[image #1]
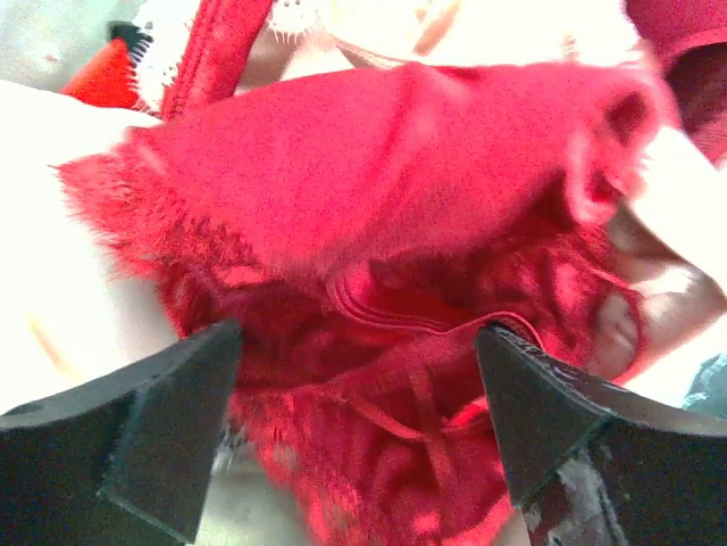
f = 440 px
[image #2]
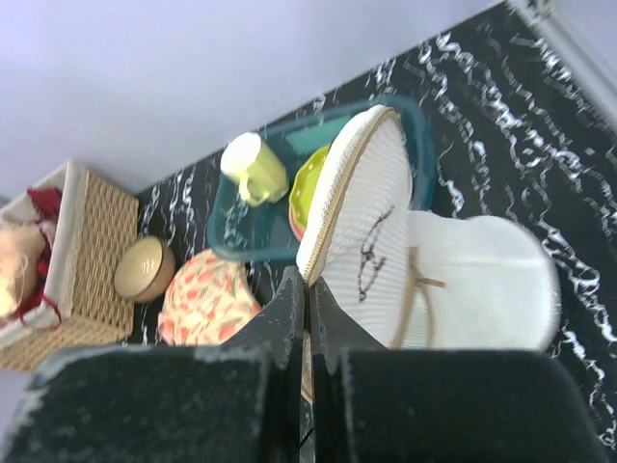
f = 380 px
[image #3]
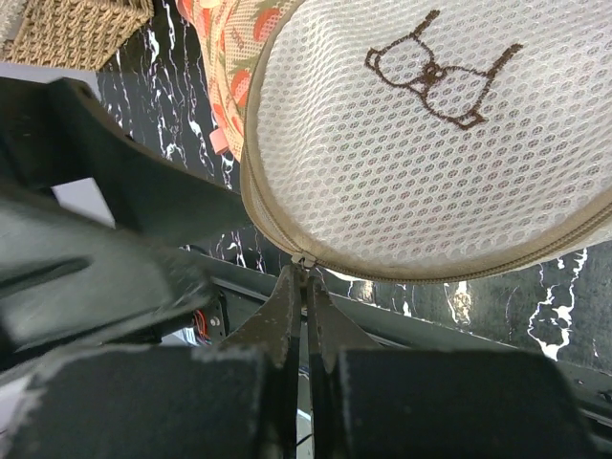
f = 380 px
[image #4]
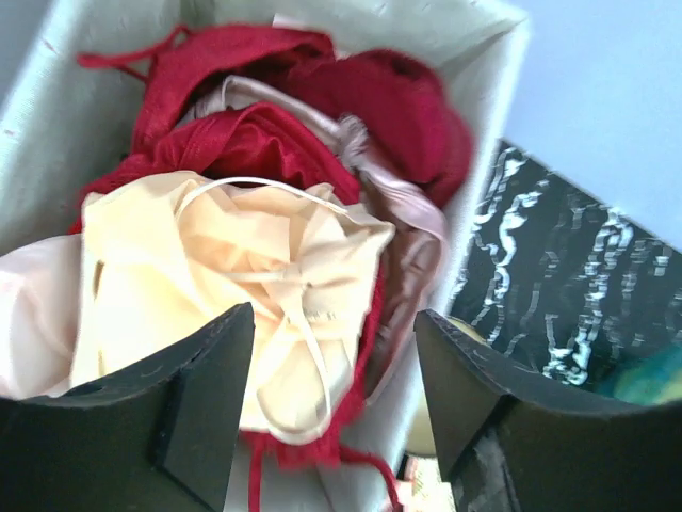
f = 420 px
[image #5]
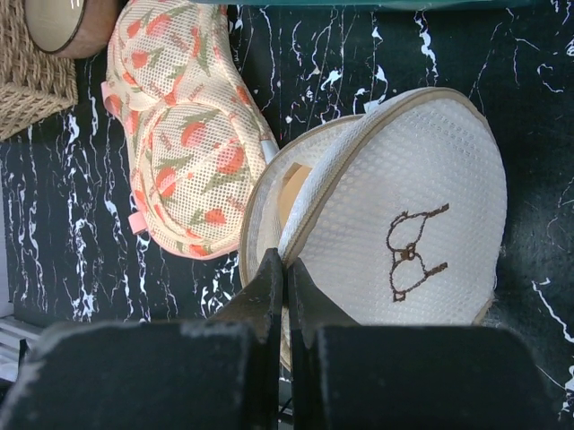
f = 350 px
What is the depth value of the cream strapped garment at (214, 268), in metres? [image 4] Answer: 0.225 m.
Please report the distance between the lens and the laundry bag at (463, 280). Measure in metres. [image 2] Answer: 0.456 m.
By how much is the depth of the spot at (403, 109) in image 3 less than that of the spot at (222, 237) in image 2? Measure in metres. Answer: 0.492 m.
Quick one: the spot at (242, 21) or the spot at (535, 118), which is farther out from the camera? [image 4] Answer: The spot at (535, 118).
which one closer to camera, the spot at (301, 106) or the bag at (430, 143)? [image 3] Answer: The bag at (430, 143).
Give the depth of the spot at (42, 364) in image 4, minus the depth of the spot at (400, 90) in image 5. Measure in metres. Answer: -0.081 m.
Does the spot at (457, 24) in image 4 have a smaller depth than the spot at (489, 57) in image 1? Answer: No.
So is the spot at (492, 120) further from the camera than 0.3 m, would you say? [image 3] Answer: No.
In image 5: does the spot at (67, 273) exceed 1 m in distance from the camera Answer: No.
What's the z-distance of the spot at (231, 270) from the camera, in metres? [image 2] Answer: 0.637 m.
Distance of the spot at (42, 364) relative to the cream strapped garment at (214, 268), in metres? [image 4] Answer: 0.093 m.
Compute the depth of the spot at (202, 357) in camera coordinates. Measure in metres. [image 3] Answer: 0.034 m.
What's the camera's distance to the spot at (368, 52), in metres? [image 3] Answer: 0.152 m.
